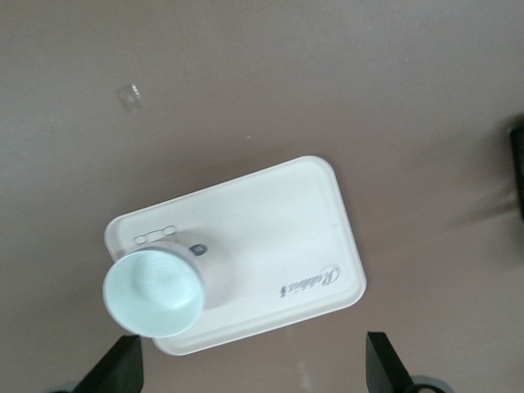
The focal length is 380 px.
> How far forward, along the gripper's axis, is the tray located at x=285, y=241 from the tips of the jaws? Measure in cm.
33.3
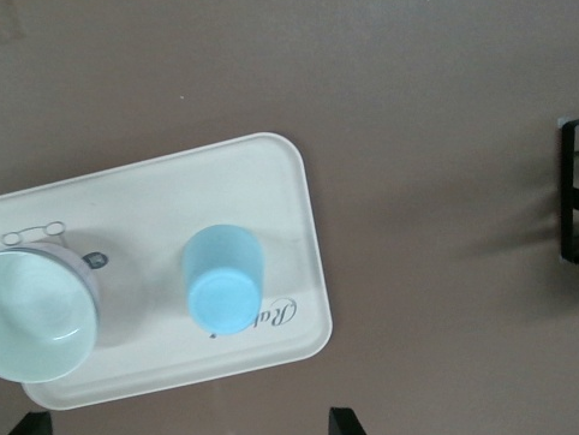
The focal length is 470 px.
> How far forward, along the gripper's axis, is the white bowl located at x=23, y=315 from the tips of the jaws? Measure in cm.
25.3
